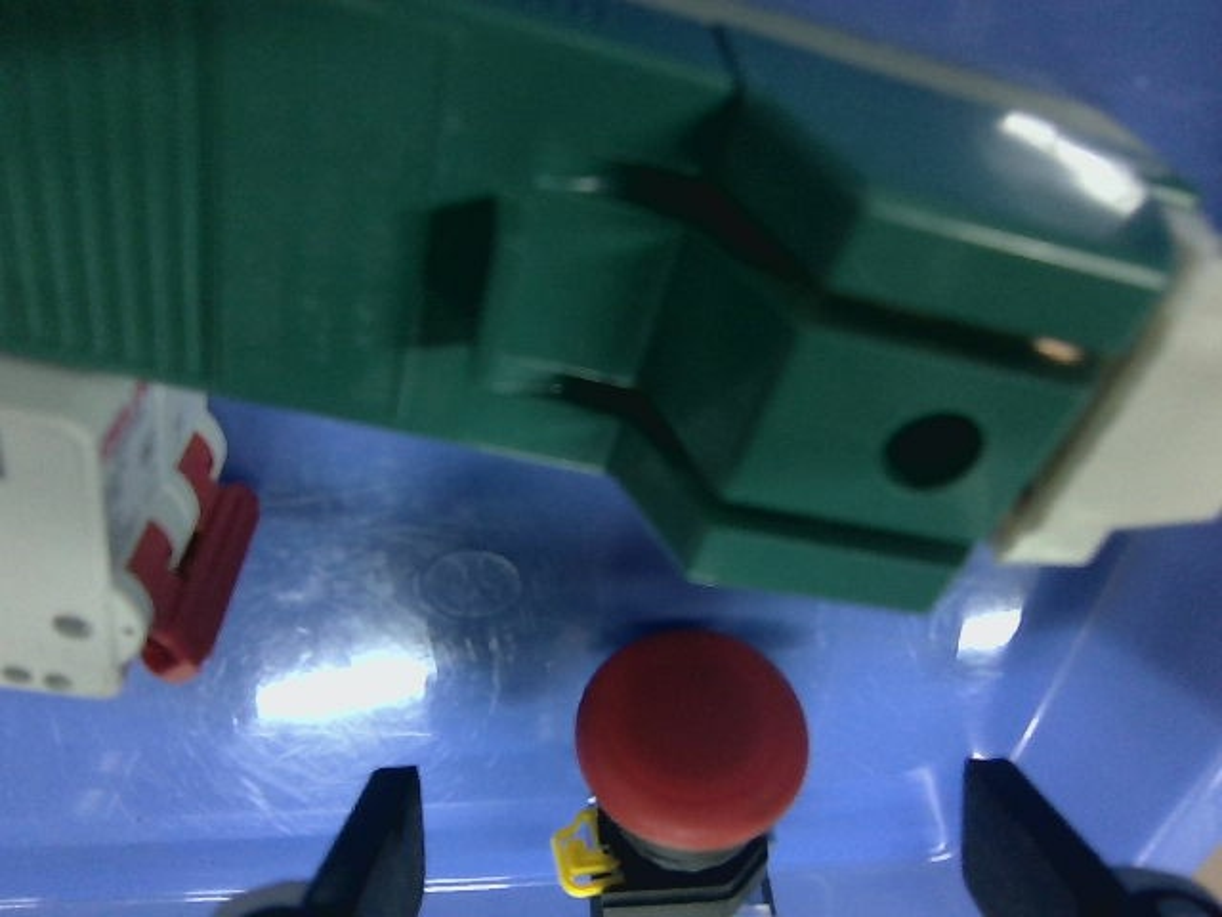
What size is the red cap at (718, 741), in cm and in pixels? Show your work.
True span ≈ 3.7 cm
Edges: (577, 741), (806, 741)
Span in the image = 806 - 577 = 229 px
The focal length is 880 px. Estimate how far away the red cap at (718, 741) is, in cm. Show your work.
Distance from the camera = focal length · true span / span in the image = 880 · 3.7 / 229 = 14.2 cm
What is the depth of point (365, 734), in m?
0.176
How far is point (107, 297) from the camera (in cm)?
7.9
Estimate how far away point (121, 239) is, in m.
0.076
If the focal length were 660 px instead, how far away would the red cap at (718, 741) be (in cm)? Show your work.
Distance from the camera = focal length · true span / span in the image = 660 · 3.7 / 229 = 10.7 cm
